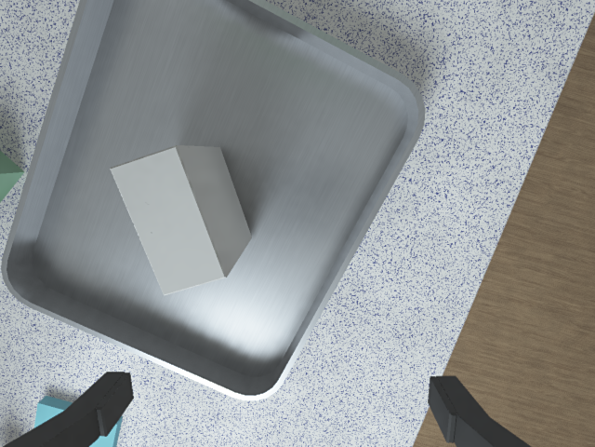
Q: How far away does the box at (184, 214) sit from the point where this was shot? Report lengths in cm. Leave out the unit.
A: 16.7
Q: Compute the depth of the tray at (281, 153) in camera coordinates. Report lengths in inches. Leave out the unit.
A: 9.5
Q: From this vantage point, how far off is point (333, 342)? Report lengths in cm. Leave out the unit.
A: 27.5
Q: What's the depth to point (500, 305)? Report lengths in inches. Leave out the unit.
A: 48.7
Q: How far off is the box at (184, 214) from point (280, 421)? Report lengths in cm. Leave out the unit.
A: 22.4
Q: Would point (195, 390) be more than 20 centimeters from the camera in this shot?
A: yes
